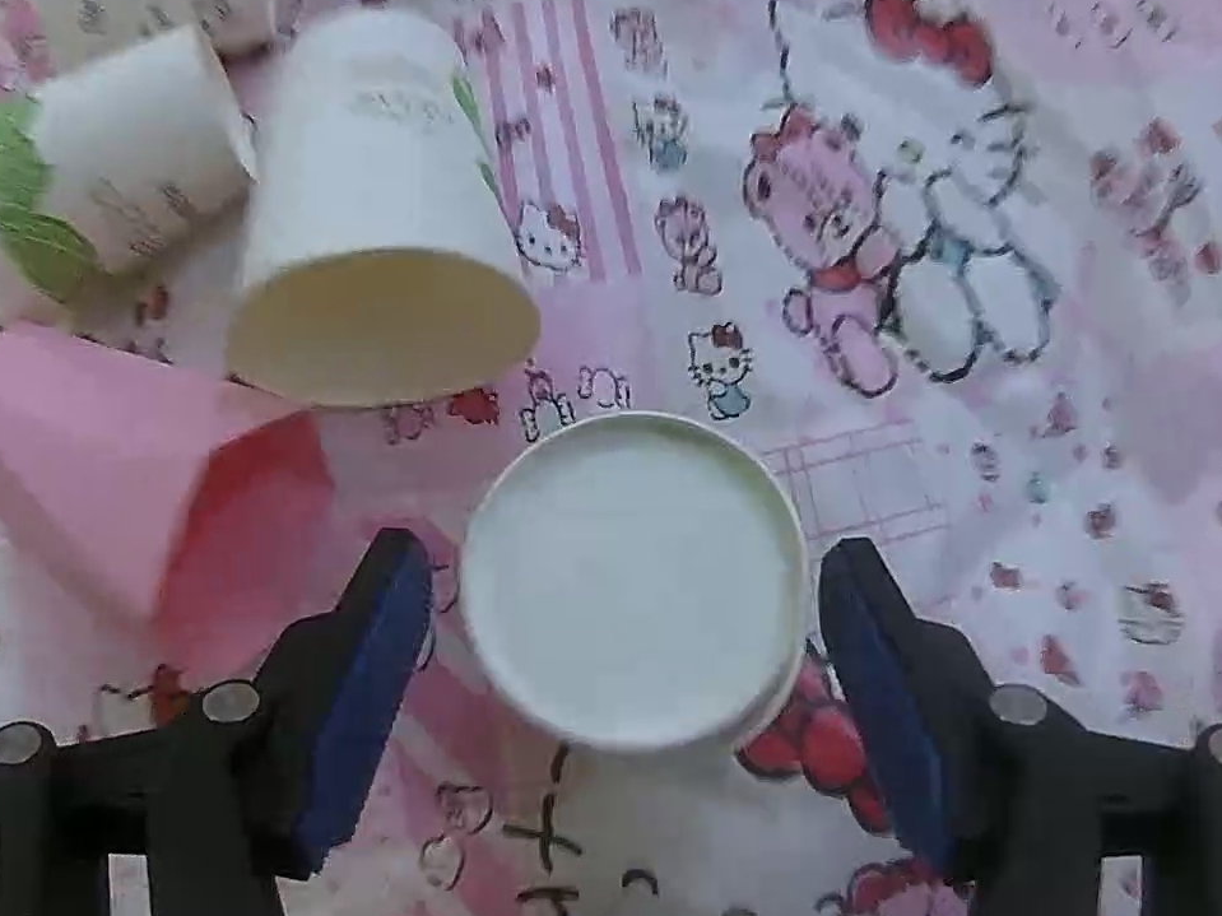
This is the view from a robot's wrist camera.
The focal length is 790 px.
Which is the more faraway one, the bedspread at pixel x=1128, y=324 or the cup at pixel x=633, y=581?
the bedspread
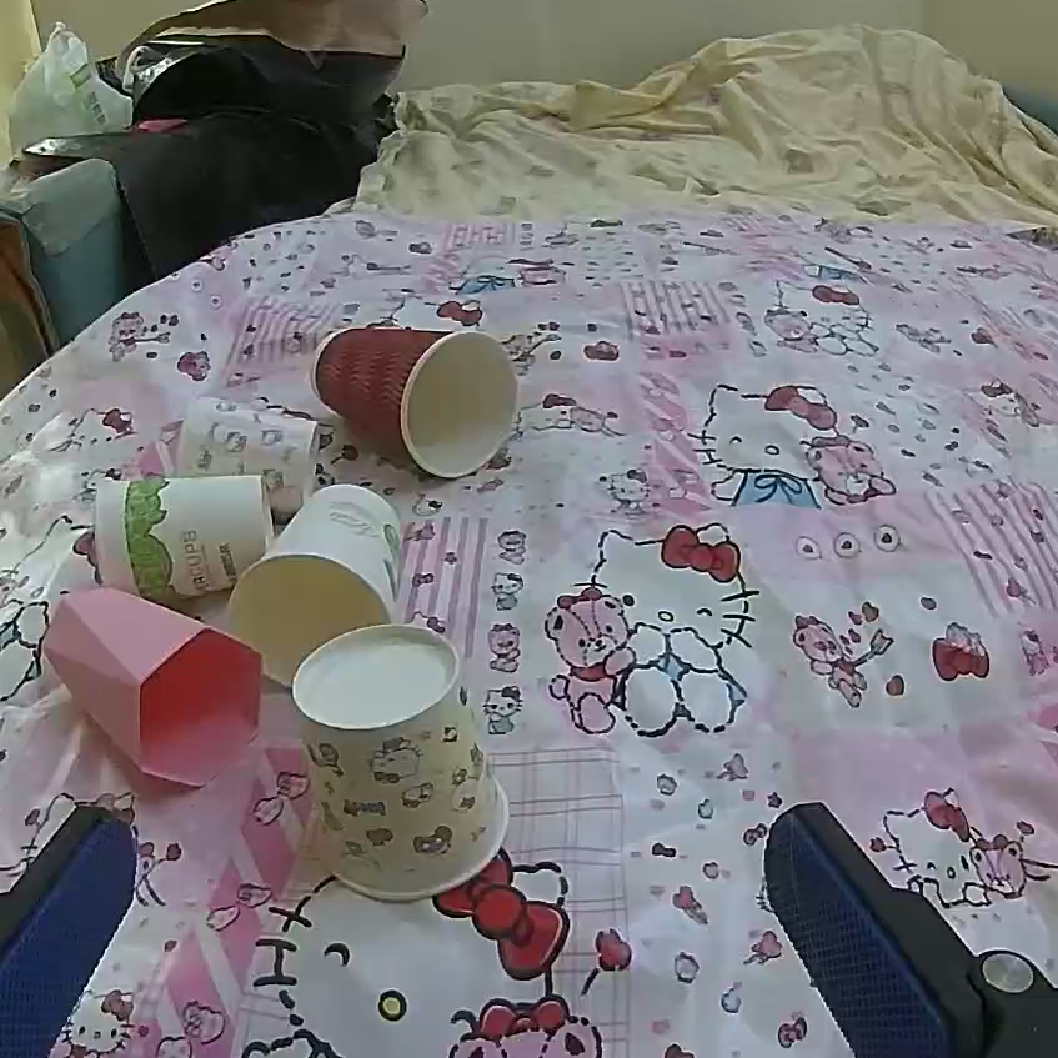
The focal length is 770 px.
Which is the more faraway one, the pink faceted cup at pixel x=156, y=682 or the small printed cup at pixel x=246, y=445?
the small printed cup
